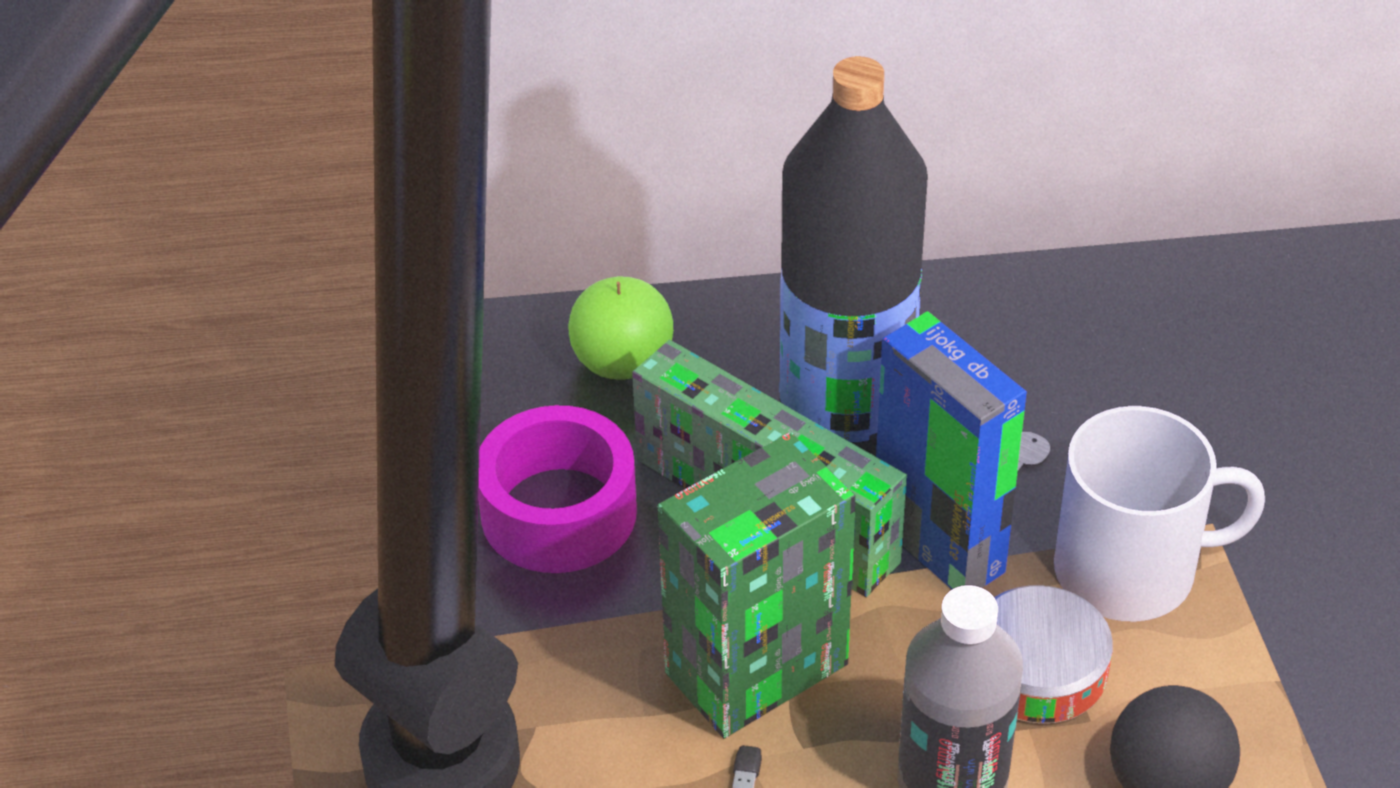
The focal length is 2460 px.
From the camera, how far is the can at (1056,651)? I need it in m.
1.48 metres
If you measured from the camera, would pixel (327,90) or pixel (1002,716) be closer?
Pixel (1002,716)
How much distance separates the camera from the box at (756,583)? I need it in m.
1.39 metres
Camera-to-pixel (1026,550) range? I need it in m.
1.58 metres
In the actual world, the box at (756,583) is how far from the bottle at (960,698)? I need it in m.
0.13 metres
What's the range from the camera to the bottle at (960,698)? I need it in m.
1.35 metres
